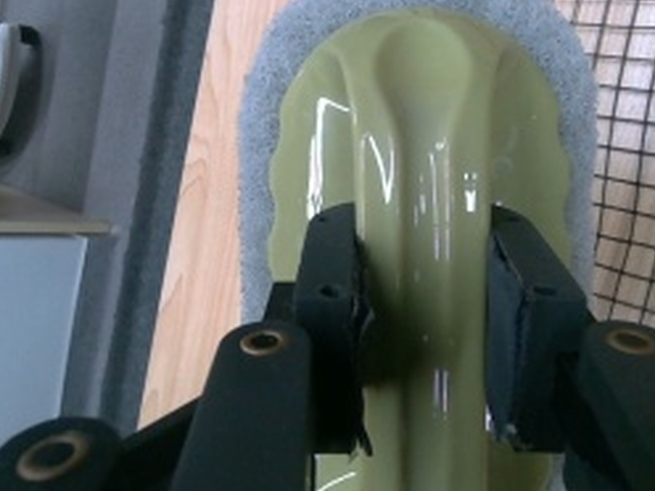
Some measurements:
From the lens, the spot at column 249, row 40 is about 37.0 cm away.
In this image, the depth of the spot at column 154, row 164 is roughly 131.4 cm.
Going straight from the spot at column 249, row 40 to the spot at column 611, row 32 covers 22.1 cm.
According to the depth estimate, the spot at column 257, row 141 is 12.8 cm from the camera.
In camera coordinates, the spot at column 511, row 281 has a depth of 8.1 cm.
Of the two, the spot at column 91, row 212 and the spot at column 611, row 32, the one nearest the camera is the spot at column 611, row 32.
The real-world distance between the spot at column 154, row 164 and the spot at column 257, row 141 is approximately 125.4 cm.
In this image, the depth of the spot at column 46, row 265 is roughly 126.5 cm.
